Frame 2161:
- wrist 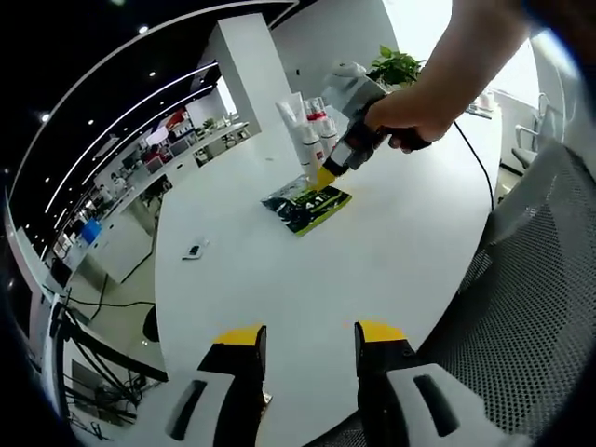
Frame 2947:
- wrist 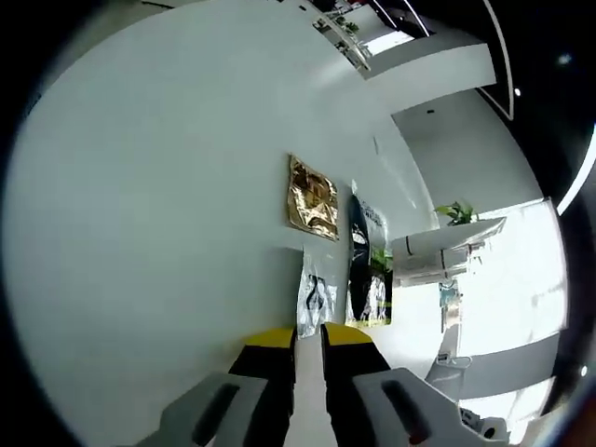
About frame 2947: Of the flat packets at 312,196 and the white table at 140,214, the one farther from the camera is the flat packets.
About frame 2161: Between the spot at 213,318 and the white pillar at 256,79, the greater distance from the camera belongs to the white pillar at 256,79.
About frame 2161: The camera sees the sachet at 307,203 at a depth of 339 mm.
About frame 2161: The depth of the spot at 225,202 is 459 mm.
